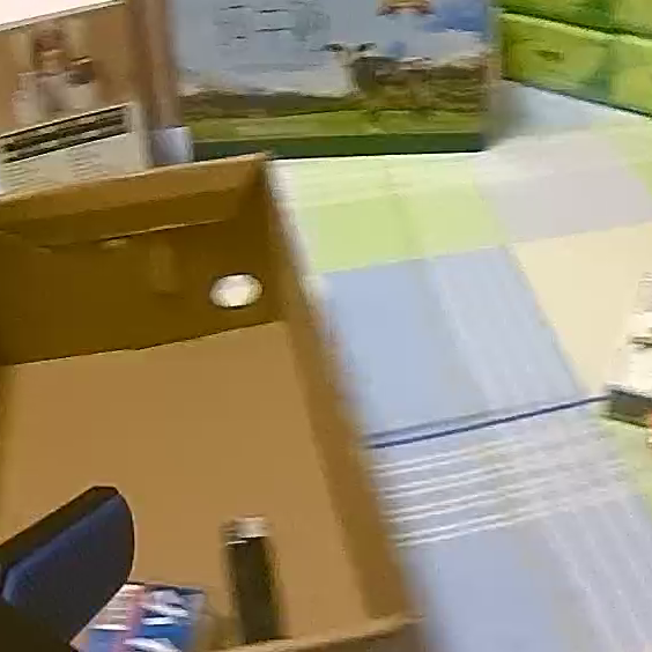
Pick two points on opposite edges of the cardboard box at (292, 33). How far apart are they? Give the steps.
Real span ~ 27.2 cm
Opposite edges: (172, 37), (488, 27)
Span in the image = sqrt((488 - 172)**2 + (37 - 27)**2) = 316 px
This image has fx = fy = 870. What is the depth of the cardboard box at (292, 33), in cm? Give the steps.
Depth = focal length * real span / span in the image = 870 * 27.2 / 316 = 74.9 cm
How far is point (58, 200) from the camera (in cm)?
48.9
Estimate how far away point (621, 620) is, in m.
0.40
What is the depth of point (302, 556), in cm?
42.9
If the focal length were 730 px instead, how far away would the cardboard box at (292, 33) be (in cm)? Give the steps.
Depth = focal length * real span / span in the image = 730 * 27.2 / 316 = 62.8 cm
